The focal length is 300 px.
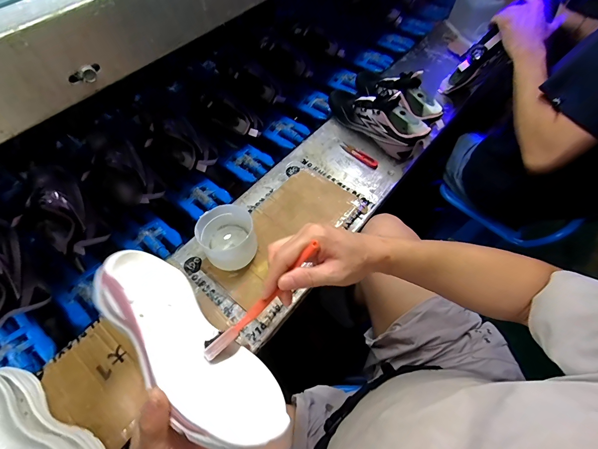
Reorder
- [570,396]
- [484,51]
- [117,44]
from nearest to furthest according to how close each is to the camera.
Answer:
[570,396], [117,44], [484,51]

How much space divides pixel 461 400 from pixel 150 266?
381 mm

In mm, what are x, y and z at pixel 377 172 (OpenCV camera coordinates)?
(175, -116, 664)

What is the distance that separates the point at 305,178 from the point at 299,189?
3.7 cm

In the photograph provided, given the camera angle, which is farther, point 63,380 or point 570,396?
point 63,380

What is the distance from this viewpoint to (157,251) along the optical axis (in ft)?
1.921

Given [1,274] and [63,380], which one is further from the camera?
[1,274]

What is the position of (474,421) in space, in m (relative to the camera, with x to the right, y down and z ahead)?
(0.166, 0.185, 0.280)

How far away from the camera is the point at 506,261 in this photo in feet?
1.180

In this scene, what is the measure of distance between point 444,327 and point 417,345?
53 mm

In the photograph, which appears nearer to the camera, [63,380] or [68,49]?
[68,49]

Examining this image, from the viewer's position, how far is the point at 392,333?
53.2cm

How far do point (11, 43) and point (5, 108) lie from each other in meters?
0.059

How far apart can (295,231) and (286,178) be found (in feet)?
0.456

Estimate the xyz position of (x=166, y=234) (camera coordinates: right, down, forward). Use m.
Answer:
(-0.275, 0.021, 0.617)

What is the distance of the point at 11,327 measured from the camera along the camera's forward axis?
53.2 centimetres

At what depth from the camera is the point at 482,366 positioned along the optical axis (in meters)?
0.463

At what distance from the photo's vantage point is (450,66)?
85.2cm

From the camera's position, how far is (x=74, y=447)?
0.381 meters

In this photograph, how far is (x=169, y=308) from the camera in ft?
1.130

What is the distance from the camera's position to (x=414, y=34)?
1029mm

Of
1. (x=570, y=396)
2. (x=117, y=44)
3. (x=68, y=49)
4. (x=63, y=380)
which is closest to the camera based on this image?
(x=570, y=396)

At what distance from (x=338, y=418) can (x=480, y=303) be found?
24.5 centimetres
